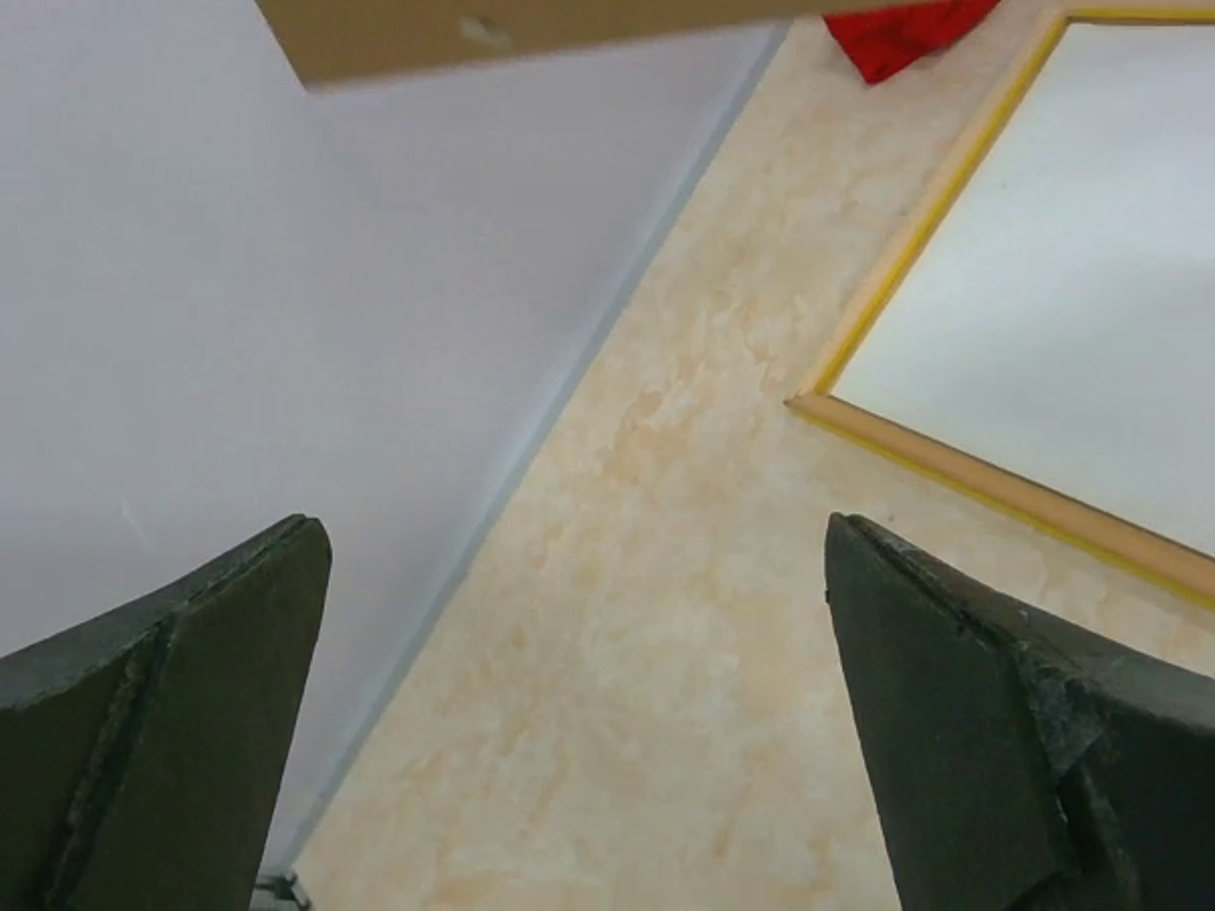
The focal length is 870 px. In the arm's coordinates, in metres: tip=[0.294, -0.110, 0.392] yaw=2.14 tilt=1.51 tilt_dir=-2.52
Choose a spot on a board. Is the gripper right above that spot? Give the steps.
Board: at (1121, 351)
Going straight down, the gripper lands at: (1113, 849)
Error right in the picture ≈ 0.083 m
Error up in the picture ≈ 0.239 m
Picture right, in the arm's axes = (cos(yaw), sin(yaw)) = (cos(2.14), sin(2.14)) = (-0.539, 0.842)
Picture up, in the arm's axes = (-sin(yaw), cos(yaw)) = (-0.842, -0.539)
Move = error right × picture right + error up × picture up = 0.083 × (-0.539, 0.842) + 0.239 × (-0.842, -0.539) = (-0.246, -0.059) m
Target = tip + move = (0.294, -0.110) + (-0.246, -0.059) = (0.048, -0.169) m
Distance to move = √((-0.246)² + (-0.059)²) = 0.253 m
Lined up (within 0.02 m)? 0.253 ≥ 0.02, so no
